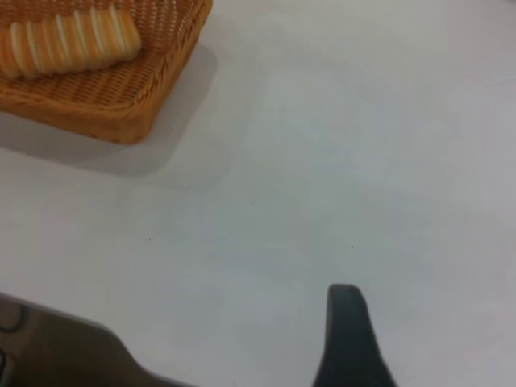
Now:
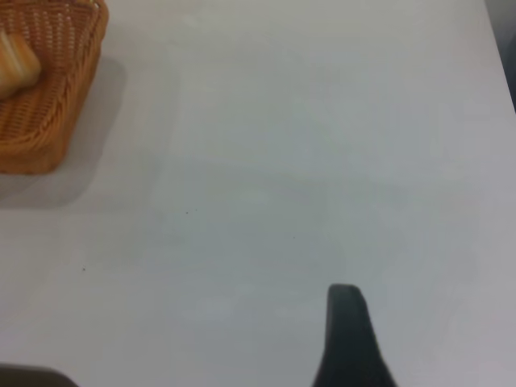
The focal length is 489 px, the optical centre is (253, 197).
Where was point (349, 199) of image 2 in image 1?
[417, 219]
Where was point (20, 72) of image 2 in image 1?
[122, 46]
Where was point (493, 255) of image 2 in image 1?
out of view
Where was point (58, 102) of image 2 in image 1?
[154, 79]
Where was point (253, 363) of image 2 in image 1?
[295, 361]
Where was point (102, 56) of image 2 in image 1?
[199, 43]
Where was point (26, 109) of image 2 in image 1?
[121, 82]
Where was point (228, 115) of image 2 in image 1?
[308, 117]
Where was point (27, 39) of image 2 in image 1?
[133, 17]
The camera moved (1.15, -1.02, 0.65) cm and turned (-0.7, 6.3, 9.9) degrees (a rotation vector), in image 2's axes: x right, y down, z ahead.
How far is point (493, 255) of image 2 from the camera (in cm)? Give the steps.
Match in image 1: out of view, so can't triangulate
Depth ≈ 47.4 cm
